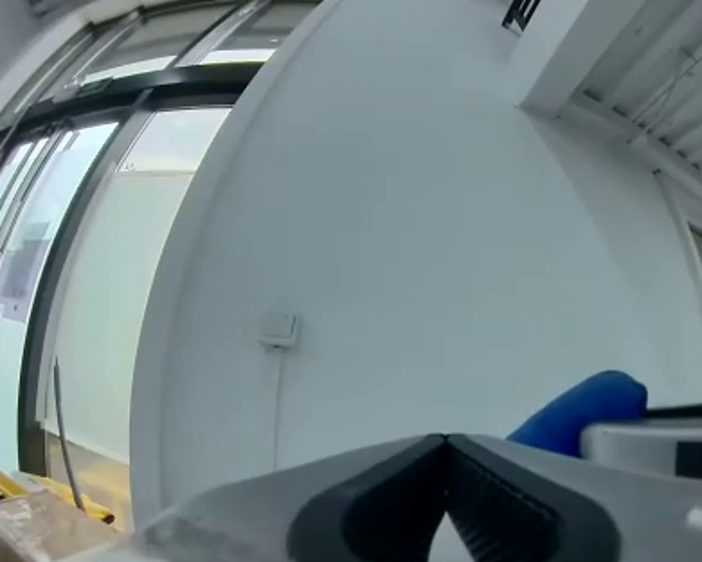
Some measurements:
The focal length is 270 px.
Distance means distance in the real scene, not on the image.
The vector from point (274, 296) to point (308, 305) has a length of 9cm.
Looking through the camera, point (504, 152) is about 86cm away.
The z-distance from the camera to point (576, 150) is 90cm.
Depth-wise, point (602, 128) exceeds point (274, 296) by 23cm.
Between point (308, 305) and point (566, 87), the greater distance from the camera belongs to point (566, 87).
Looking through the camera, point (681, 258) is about 71cm away.
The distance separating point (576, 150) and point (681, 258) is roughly 80cm.
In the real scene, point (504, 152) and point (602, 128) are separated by 75cm, point to point.
